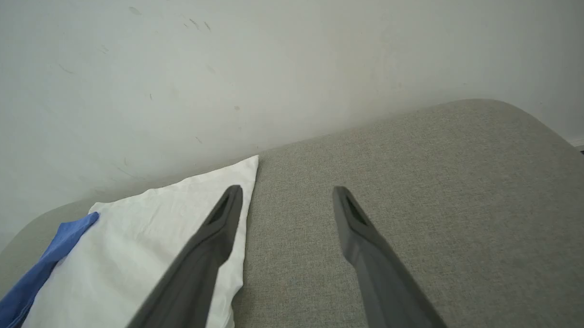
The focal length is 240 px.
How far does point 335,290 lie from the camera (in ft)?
0.696

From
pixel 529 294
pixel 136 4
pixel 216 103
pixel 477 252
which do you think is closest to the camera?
pixel 529 294

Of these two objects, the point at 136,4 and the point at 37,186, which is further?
the point at 37,186

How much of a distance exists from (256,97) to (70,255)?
413mm

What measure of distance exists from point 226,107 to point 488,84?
0.509 metres

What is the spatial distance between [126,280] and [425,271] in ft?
1.108

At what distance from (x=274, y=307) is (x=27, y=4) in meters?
0.609

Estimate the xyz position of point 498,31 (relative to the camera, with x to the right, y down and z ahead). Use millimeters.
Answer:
(342, -219, 381)

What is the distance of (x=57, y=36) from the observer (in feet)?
1.293

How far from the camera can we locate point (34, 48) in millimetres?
407

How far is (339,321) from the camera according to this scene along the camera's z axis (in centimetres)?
19.6

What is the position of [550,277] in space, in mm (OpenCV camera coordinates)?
(199, 87, 175)

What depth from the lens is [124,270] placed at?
30.3 cm

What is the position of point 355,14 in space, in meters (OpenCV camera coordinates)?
(0.099, -0.238, 0.372)

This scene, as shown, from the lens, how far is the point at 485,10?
361 millimetres

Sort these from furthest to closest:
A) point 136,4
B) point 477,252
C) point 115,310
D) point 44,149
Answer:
point 44,149
point 136,4
point 115,310
point 477,252

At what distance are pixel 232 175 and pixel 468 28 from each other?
45.5 centimetres

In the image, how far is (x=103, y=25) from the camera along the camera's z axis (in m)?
0.384

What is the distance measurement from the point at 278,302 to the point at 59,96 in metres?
0.604

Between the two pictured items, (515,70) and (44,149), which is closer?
(515,70)

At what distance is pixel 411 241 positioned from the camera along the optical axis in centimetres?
22.5

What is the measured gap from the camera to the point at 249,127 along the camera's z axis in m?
0.514

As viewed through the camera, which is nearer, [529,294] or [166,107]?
[529,294]
